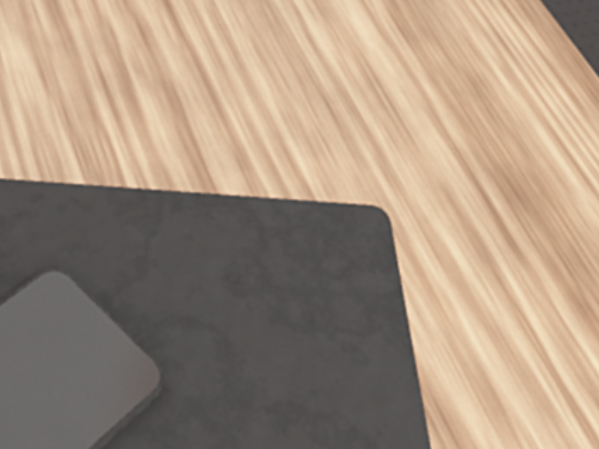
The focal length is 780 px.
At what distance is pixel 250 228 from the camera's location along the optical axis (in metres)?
0.363

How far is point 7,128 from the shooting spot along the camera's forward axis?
0.358 m

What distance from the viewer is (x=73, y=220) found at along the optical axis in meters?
0.340

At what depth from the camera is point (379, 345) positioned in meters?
0.349

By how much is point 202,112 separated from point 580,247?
20.2 centimetres

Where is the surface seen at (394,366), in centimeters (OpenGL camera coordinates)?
(4.1, -6.2, -34.5)

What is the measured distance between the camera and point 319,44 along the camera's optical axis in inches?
17.39

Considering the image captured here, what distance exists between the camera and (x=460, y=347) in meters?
0.361

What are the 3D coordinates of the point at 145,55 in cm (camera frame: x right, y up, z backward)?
(-8.1, 8.8, -40.4)

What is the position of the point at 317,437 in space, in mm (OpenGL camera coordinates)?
(7, -86, -318)

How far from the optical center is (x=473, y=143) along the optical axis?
0.431 m

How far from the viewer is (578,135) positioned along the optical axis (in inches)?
17.96

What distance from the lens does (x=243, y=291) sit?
0.345 m
